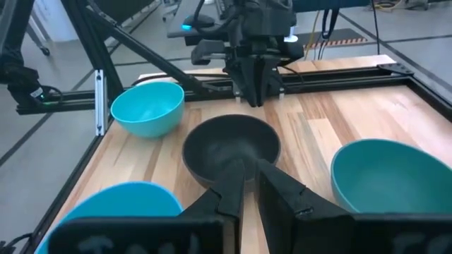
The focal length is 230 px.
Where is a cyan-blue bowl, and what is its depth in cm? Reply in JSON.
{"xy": [148, 106], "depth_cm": 52.8}
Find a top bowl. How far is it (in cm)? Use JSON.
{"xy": [391, 179], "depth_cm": 33.9}
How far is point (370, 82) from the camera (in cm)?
56.0
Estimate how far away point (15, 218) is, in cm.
132.8
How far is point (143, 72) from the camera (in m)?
2.626
